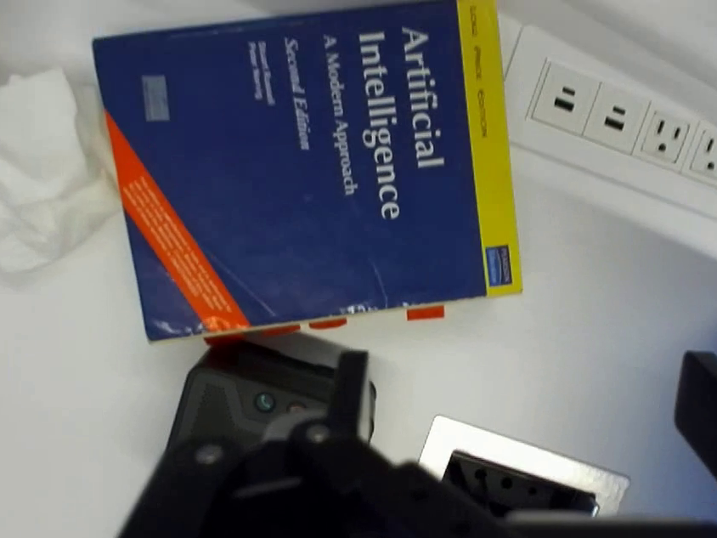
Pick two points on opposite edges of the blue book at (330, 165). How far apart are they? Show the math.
Real size: about 24.1 cm
Edge pixels: (120, 190), (508, 145)
Apparent size = sqrt((508 - 120)^2 + (190 - 145)^2) = 391 px
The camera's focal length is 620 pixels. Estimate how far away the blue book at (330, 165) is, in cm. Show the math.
Depth = focal length * real size / apparent size = 620 * 24.1 / 391 = 38.2 cm
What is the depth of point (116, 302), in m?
0.43
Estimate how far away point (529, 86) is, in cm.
42.8
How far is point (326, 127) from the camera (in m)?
0.38
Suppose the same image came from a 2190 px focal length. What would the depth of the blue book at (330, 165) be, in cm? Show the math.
Depth = focal length * real size / apparent size = 2190 * 24.1 / 391 = 135.0 cm
